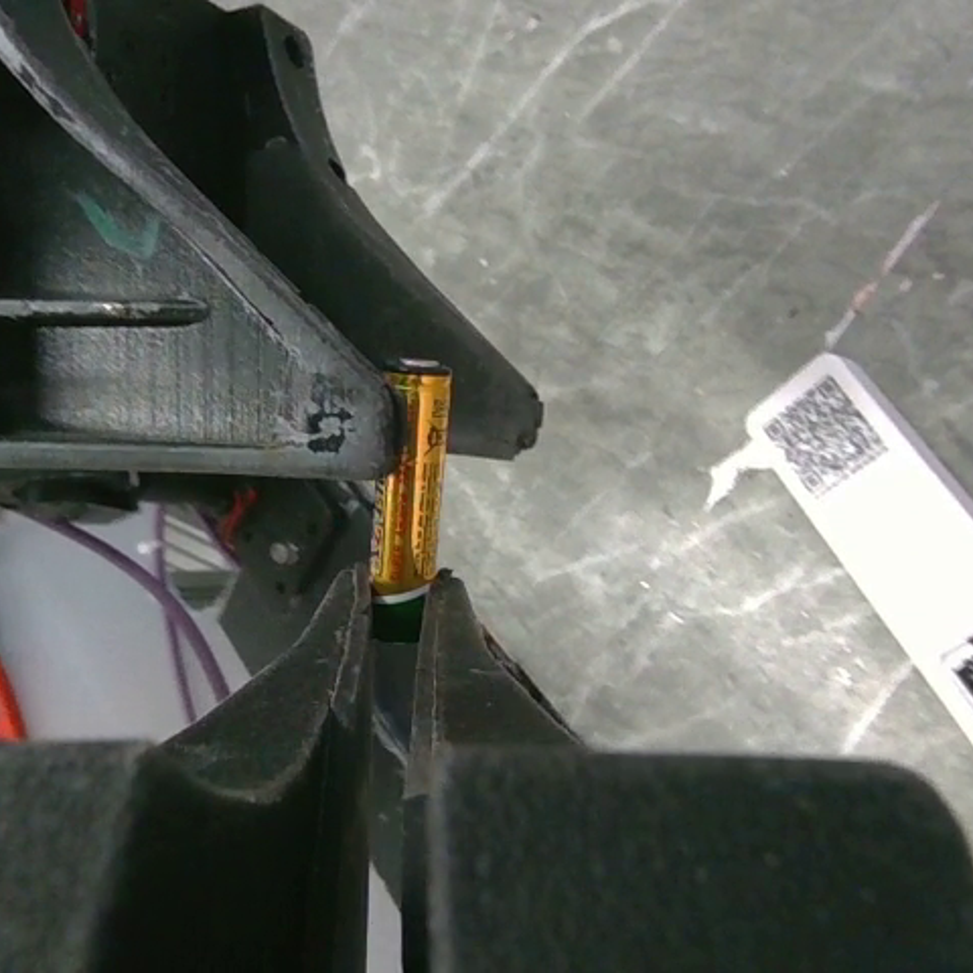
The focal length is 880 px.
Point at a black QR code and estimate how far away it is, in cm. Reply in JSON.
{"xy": [826, 440], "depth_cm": 25.7}
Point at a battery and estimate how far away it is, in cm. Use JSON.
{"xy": [408, 495], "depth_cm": 13.0}
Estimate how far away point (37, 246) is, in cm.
14.0
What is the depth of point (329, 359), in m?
0.125
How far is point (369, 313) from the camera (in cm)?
18.7
